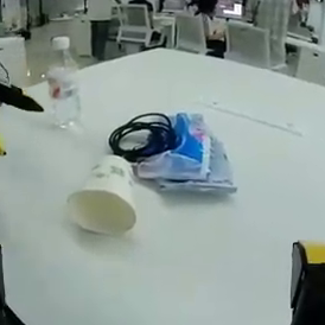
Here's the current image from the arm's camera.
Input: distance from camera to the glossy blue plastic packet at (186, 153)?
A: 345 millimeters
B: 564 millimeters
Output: A
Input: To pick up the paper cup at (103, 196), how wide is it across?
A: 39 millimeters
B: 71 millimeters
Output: B
